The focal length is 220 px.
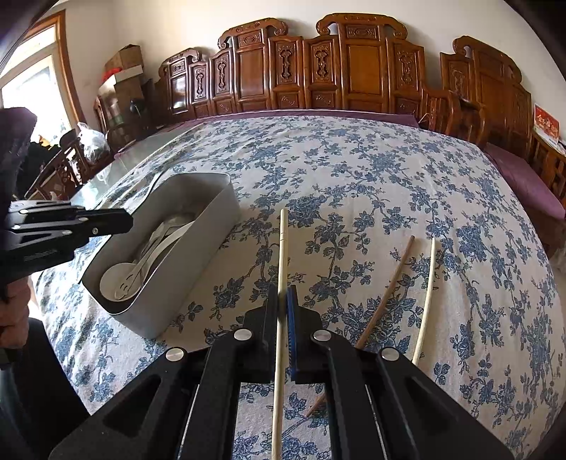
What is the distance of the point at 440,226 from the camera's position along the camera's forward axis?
223 millimetres

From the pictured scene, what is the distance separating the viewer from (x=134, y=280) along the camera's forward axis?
8.04 inches

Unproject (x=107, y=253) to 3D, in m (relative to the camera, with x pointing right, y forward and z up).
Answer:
(-0.215, 0.206, -0.018)

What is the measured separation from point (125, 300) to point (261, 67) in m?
1.453

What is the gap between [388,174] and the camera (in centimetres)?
30.9

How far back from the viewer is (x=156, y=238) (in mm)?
252

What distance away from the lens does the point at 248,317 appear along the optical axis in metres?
0.093

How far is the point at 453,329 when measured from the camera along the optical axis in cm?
13.7

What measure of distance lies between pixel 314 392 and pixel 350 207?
21.4 centimetres

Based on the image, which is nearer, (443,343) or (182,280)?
(443,343)

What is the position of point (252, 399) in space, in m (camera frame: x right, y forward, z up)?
(-0.022, 0.131, -0.121)

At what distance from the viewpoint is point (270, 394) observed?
133mm

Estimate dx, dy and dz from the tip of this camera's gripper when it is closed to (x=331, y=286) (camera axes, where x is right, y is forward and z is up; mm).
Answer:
(45, 65, -7)

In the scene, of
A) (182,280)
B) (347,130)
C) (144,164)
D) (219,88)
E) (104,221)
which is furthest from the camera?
(219,88)

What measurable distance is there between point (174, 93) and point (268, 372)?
2.051 meters

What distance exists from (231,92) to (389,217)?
4.843 ft

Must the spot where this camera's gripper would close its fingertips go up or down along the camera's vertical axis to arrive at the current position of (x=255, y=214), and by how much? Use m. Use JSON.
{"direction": "up", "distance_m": 0.068}

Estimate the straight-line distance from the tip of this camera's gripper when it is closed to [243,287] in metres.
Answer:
0.085

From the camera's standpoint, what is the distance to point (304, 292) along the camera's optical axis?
0.193m

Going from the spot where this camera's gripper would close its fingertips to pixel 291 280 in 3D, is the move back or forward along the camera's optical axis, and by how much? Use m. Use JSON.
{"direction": "forward", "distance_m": 0.075}

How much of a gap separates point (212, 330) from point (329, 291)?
0.368 ft

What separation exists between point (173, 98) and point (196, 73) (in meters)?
0.342

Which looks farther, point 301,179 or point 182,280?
point 301,179

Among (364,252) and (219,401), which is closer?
(219,401)

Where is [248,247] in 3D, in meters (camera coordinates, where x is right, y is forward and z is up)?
(-0.037, 0.243, -0.009)

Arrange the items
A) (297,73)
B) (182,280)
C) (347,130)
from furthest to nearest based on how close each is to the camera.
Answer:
(297,73) → (347,130) → (182,280)

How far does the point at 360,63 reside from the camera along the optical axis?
85.2 cm
